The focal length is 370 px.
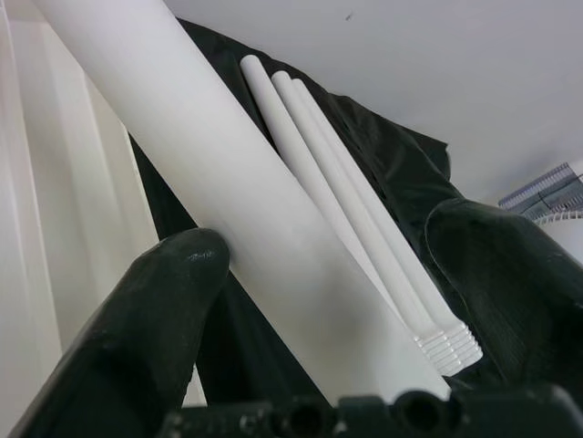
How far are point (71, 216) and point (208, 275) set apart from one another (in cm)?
13.6

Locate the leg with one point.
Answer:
[247,202]

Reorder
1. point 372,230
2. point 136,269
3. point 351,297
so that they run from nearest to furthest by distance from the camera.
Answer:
point 136,269 → point 351,297 → point 372,230

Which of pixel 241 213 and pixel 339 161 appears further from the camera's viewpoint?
pixel 339 161

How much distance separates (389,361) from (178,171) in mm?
76

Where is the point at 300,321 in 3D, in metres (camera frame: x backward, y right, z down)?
(-0.099, 0.001, 0.028)

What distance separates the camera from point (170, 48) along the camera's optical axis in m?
0.104

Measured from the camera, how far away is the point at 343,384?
10.0 cm

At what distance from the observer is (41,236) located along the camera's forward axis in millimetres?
171

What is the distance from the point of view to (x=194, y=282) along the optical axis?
0.078m

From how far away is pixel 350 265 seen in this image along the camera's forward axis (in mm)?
102

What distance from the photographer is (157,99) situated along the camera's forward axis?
98mm

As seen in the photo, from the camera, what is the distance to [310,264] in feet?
0.321

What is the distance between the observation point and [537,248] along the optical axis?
65mm

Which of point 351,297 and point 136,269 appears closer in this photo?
point 136,269

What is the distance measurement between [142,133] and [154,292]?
5.6 cm

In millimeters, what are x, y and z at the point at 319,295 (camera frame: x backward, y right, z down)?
(-97, 6, 20)

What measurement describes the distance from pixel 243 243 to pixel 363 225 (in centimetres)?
25.0
